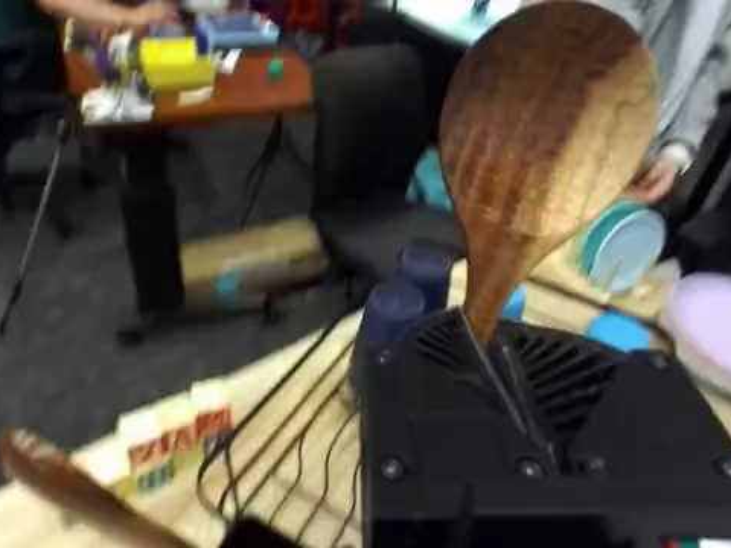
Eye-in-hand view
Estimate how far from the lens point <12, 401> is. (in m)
Approximately 1.61 meters
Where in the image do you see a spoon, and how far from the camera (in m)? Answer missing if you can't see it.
<538, 137>, 0.18 meters
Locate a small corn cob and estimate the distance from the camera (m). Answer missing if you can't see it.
missing
